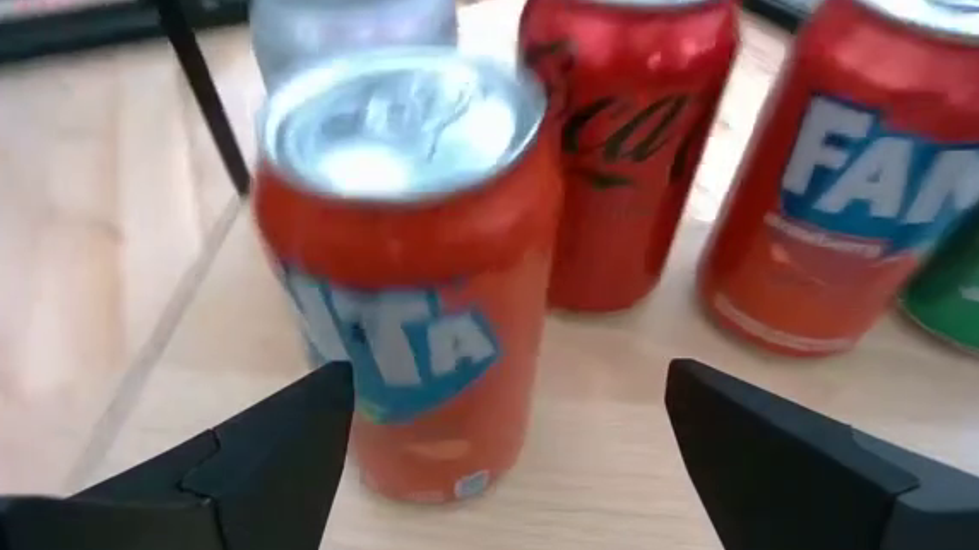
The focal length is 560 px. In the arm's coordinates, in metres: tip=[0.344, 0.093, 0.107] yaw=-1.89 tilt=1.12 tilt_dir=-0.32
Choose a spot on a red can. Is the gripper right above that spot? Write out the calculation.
Red can: at (882, 151)
Going straight down, the gripper lands at: (502, 536)
Gap right in the image ≈ 0.099 m
Gap up in the image ≈ 0.062 m
Image right, in the arm's axes = (cos(yaw), sin(yaw)) = (cos(-1.89), sin(-1.89)) = (-0.314, -0.949)
Image up, in the arm's axes = (-sin(yaw), cos(yaw)) = (0.949, -0.314)
Move = gap right × image right + gap up × image up = 0.099 × (-0.314, -0.949) + 0.062 × (0.949, -0.314) = (0.028, -0.113) m
Goal = tip + move = (0.344, 0.093) + (0.028, -0.113) = (0.372, -0.020) m
Distance to move = √(0.028² + (-0.113)²) = 0.116 m
Lined up (within 0.02 m)? 0.116 ≥ 0.02, so no
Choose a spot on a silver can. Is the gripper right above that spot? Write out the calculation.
Silver can: at (322, 14)
Going straight down, the gripper lands at: (502, 536)
Gap right in the image ≈ -0.049 m
Gap up in the image ≈ 0.098 m
Image right, in the arm's axes = (cos(yaw), sin(yaw)) = (cos(-1.89), sin(-1.89)) = (-0.314, -0.949)
Image up, in the arm's axes = (-sin(yaw), cos(yaw)) = (0.949, -0.314)
Move = gap right × image right + gap up × image up = -0.049 × (-0.314, -0.949) + 0.098 × (0.949, -0.314) = (0.108, 0.016) m
Goal = tip + move = (0.344, 0.093) + (0.108, 0.016) = (0.452, 0.109) m
Distance to move = √(0.108² + 0.016²) = 0.109 m
Lined up (within 0.02 m)? 0.109 ≥ 0.02, so no
